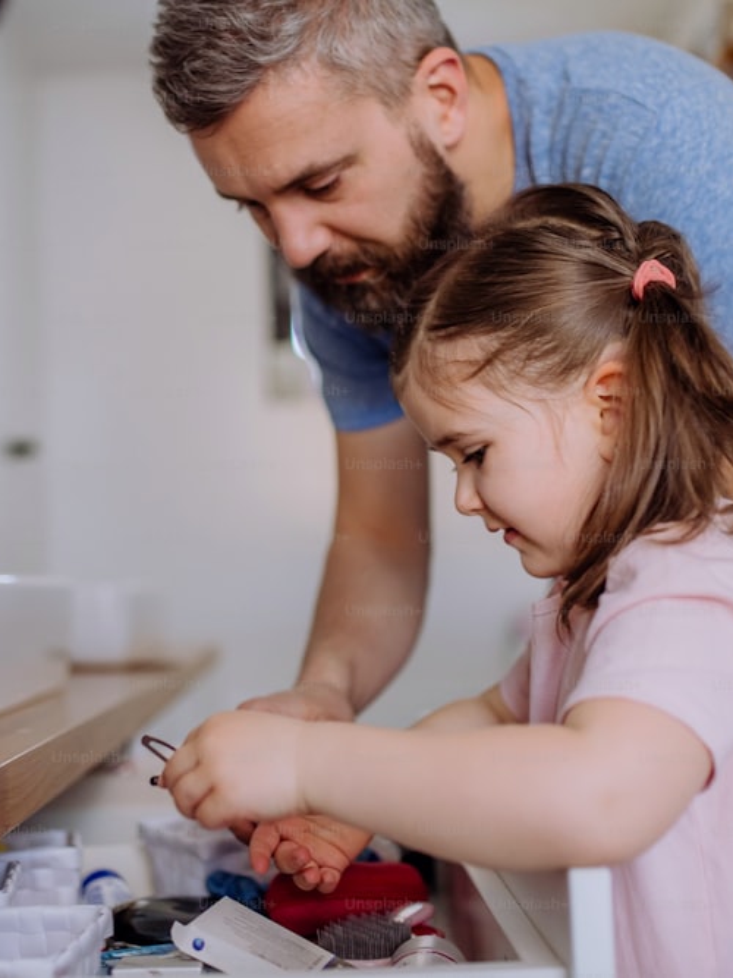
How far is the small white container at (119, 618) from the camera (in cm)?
223.2
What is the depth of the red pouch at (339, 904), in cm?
98.4
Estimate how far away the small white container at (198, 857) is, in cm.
113.6
